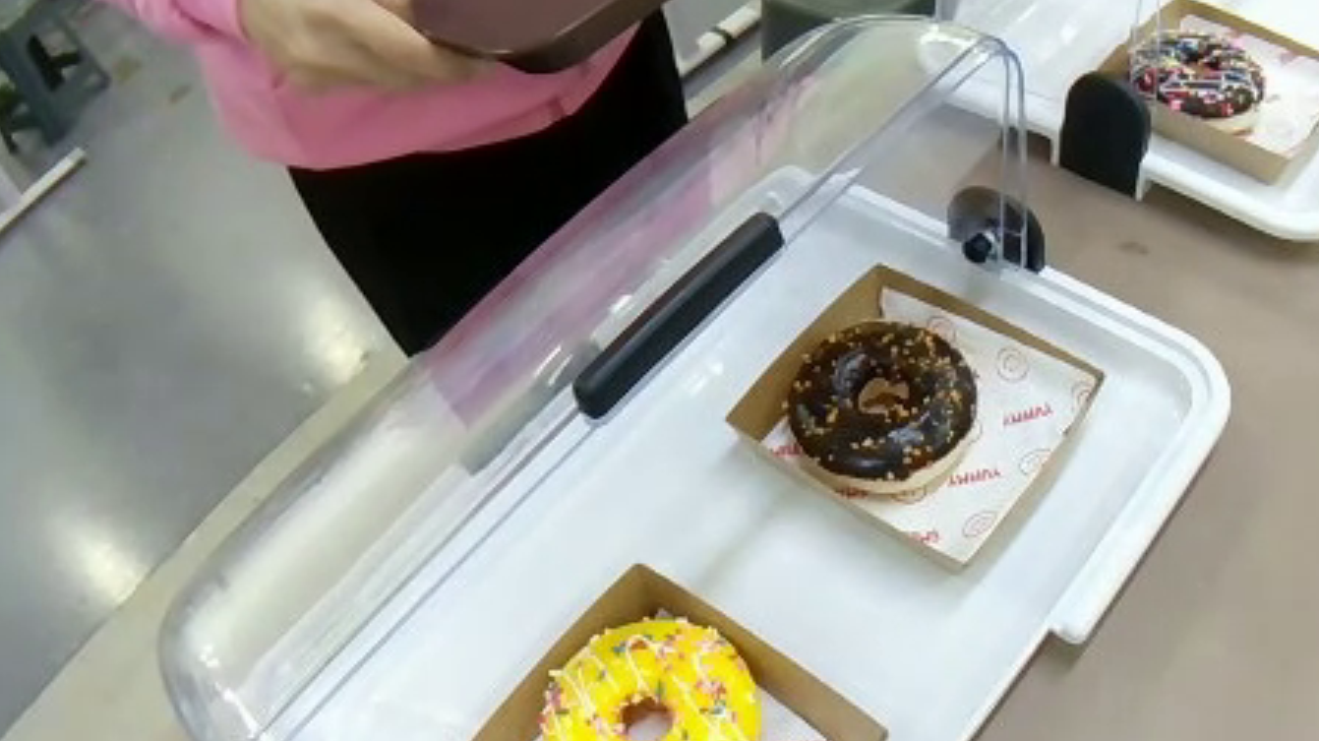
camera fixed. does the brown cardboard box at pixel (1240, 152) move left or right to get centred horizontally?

left

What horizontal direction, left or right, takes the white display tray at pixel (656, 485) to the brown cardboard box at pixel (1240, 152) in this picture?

right

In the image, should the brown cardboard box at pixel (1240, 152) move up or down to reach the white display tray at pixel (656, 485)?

down

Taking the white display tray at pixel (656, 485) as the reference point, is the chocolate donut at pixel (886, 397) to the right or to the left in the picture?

right

